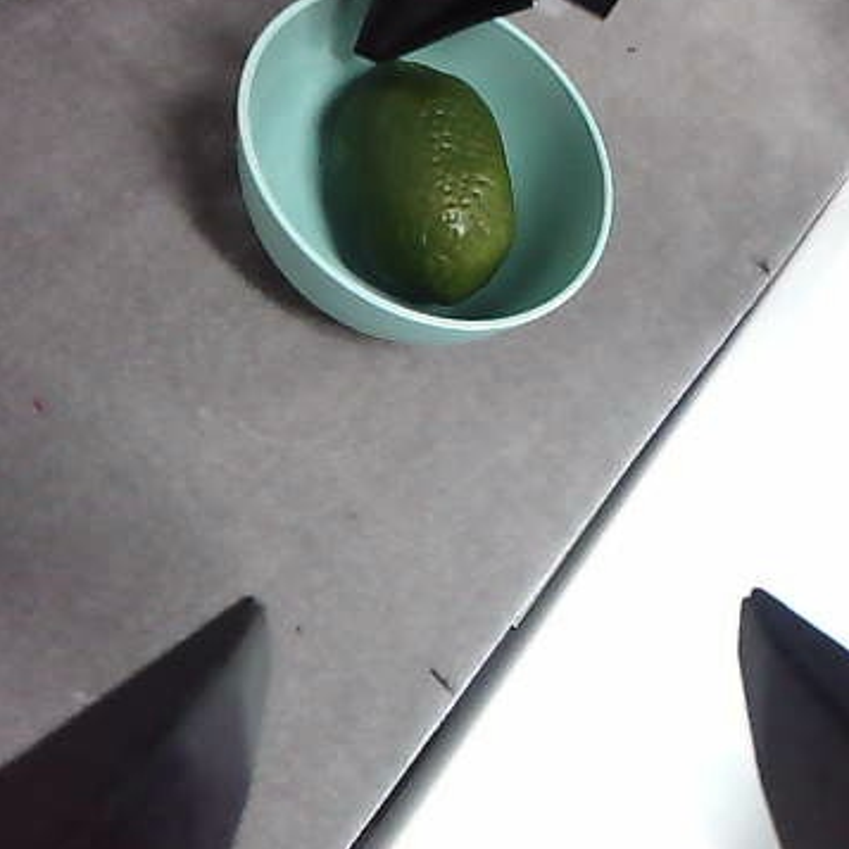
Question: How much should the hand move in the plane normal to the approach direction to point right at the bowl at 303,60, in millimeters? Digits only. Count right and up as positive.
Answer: [-66, 41]

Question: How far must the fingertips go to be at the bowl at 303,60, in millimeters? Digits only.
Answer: 262

